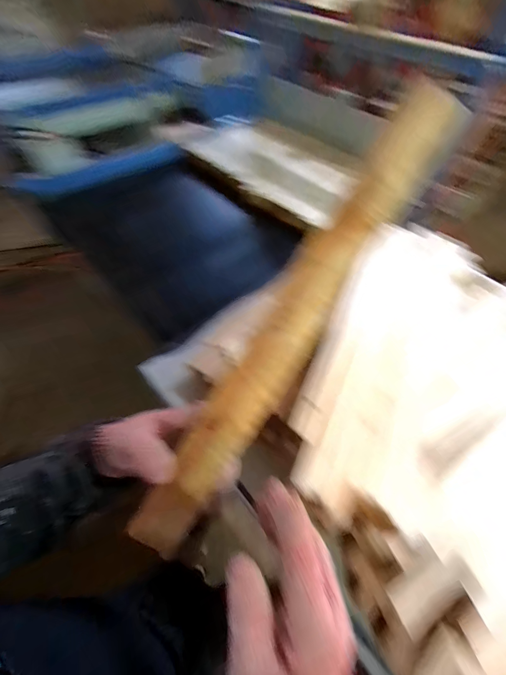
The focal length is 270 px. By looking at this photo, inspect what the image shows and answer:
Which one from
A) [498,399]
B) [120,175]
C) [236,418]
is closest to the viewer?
[236,418]

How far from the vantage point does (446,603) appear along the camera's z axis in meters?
0.27

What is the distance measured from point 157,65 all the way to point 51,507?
6.891 feet

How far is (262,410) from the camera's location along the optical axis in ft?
0.84

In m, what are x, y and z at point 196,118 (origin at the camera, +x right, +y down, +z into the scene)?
(-0.432, -1.680, 2.111)

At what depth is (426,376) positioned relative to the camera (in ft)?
1.28

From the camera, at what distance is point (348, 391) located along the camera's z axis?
34.4cm

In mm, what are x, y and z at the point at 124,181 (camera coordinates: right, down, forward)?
(-521, -633, 1111)

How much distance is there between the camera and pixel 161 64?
1528mm

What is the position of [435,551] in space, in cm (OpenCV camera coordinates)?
(19.0, 22.4, 28.7)

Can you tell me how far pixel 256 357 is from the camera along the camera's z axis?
25.6 cm

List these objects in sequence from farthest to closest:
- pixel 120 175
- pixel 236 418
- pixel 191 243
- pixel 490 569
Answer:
pixel 120 175 > pixel 191 243 > pixel 490 569 > pixel 236 418

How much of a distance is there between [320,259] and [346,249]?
0.02 metres

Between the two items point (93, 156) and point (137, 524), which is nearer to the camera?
point (137, 524)

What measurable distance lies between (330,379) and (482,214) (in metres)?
2.25

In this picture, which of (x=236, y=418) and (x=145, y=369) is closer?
(x=236, y=418)

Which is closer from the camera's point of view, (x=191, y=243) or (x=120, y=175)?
(x=191, y=243)

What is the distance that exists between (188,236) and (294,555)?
966 mm

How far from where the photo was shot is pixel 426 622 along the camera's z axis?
0.26m

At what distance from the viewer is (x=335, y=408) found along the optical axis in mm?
331

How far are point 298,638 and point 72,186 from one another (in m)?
1.46

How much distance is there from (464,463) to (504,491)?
50 millimetres

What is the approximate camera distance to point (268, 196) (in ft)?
3.42
